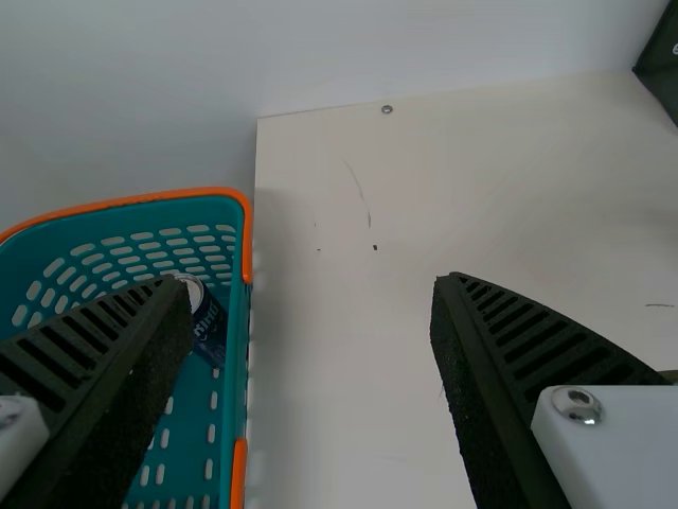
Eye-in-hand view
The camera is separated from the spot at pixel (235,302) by thirteen inches.
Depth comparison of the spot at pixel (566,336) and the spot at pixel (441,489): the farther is the spot at pixel (441,489).
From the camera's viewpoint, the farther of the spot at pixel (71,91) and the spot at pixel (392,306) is the spot at pixel (71,91).
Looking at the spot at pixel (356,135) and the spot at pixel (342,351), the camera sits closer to the spot at pixel (342,351).
